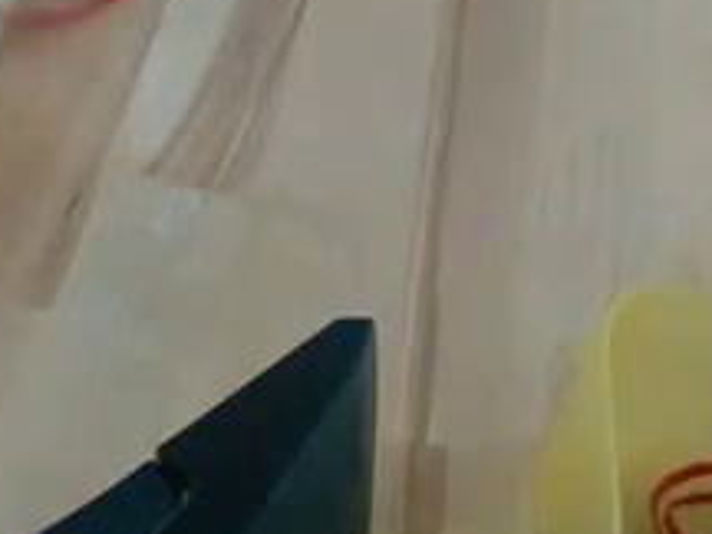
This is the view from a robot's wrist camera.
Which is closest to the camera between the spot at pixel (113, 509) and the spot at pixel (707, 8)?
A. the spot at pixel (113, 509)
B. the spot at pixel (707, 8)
A
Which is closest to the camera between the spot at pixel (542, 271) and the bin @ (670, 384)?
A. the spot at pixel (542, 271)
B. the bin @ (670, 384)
B
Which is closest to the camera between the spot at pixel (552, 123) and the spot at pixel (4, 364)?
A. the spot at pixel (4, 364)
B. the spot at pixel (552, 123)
A
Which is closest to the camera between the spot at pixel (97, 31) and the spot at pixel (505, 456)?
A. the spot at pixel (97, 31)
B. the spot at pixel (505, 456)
B
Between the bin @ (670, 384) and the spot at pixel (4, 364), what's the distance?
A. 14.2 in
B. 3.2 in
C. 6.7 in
C
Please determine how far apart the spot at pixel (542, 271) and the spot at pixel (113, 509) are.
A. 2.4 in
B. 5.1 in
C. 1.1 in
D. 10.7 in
D
